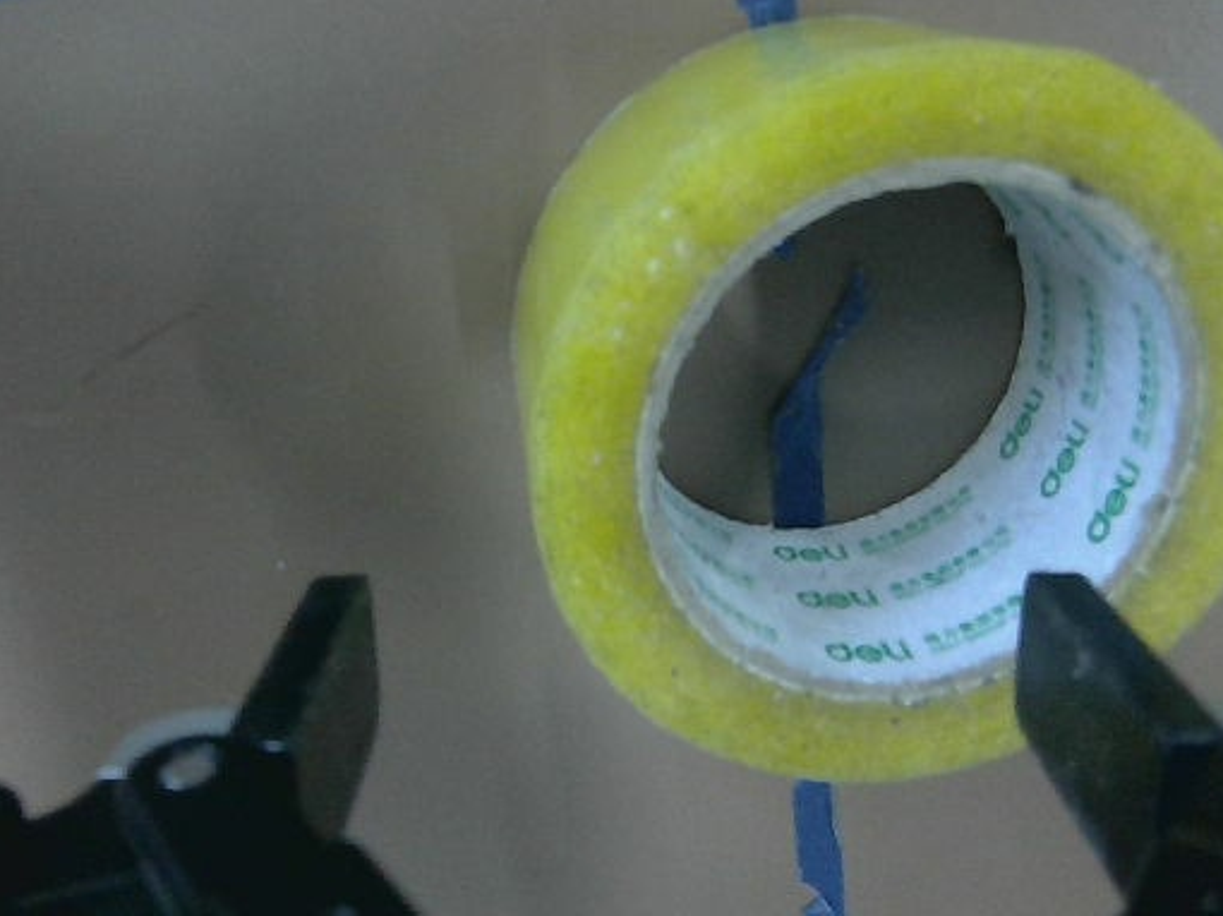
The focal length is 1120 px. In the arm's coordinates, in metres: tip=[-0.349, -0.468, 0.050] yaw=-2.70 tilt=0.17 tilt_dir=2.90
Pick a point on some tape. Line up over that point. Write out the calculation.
Tape: pixel (842, 651)
Spot straight below the gripper: (694, 608)
Offset right in the image ≈ 0.026 m
Offset up in the image ≈ -0.018 m
Image right, in the arm's axes = (cos(yaw), sin(yaw)) = (cos(-2.70), sin(-2.70)) = (-0.904, -0.427)
Image up, in the arm's axes = (-sin(yaw), cos(yaw)) = (0.427, -0.904)
Move = offset right × image right + offset up × image up = 0.026 × (-0.904, -0.427) + (-0.018) × (0.427, -0.904) = (-0.031, 0.005) m
Goal = tip + move = (-0.349, -0.468) + (-0.031, 0.005) = (-0.380, -0.463) m
Length of the move = √((-0.031)² + 0.005²) = 0.031 m
Already lined up (within 0.02 m)? 0.031 ≥ 0.02, so no
